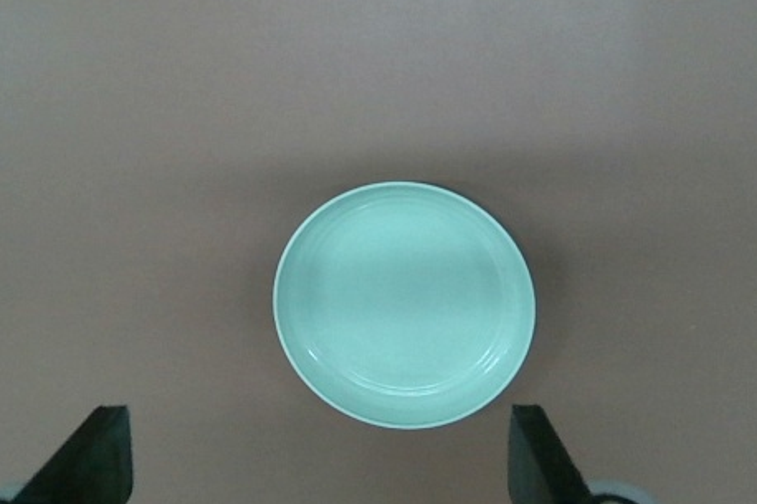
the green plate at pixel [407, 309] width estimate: 0.196 m
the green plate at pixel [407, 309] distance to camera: 0.502 m
